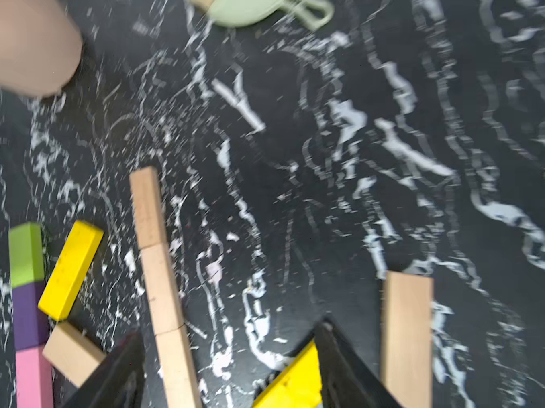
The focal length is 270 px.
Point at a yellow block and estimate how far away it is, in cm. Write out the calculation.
Pixel: (64, 285)
Edges: (55, 264), (84, 277)
Size in the image = sqrt((84 - 55)^2 + (277 - 264)^2) = 32 px
Actual size: about 3.3 cm
Depth = focal length * actual size / size in the image = 270 * 3.3 / 32 = 27.8 cm
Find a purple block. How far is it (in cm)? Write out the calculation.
Pixel: (31, 322)
Edges: (13, 317), (45, 314)
Size in the image = sqrt((45 - 13)^2 + (317 - 314)^2) = 32 px
Actual size: about 3.5 cm
Depth = focal length * actual size / size in the image = 270 * 3.5 / 32 = 29.5 cm
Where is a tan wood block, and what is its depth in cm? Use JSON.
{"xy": [406, 325], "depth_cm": 20.6}
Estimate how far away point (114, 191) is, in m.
0.306
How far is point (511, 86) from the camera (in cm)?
23.4
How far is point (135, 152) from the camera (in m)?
0.309
